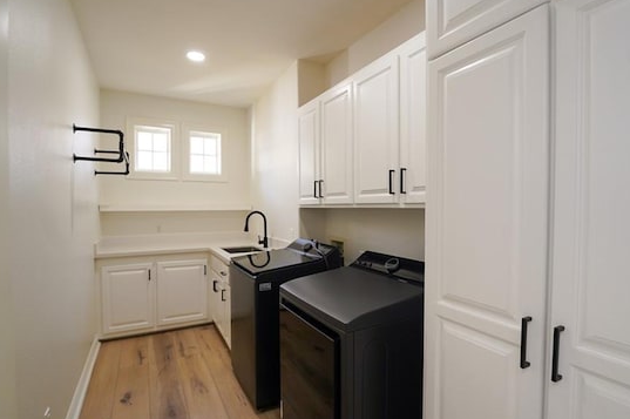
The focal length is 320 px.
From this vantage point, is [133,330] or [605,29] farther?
[133,330]

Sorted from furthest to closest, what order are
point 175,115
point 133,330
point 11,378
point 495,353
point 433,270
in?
point 175,115 → point 133,330 → point 433,270 → point 495,353 → point 11,378

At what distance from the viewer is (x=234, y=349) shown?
2468mm

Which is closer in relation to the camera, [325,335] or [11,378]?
[11,378]

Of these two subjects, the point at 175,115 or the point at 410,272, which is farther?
the point at 175,115

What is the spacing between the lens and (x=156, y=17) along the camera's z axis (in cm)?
227

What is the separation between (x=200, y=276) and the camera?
3531 millimetres

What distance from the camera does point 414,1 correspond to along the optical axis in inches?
79.9

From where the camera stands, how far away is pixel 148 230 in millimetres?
3874

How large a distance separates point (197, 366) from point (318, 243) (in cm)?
150

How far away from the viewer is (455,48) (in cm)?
107

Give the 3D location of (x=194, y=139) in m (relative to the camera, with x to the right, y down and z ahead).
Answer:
(-1.59, -0.92, 4.17)

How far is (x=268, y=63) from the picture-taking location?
3012mm

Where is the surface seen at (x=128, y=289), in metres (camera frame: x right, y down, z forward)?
(-1.89, 0.81, 3.20)

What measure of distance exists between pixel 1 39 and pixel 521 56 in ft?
4.13

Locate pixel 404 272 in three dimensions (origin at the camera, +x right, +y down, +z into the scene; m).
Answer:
(0.50, 0.36, 1.76)

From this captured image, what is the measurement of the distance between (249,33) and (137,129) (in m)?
2.17

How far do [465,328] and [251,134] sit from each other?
3729mm

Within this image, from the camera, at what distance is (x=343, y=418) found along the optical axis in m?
1.28

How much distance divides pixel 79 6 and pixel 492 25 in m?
2.56

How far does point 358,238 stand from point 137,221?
281 centimetres

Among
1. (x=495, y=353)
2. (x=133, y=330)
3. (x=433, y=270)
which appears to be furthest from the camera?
(x=133, y=330)

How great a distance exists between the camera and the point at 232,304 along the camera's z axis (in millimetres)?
2471
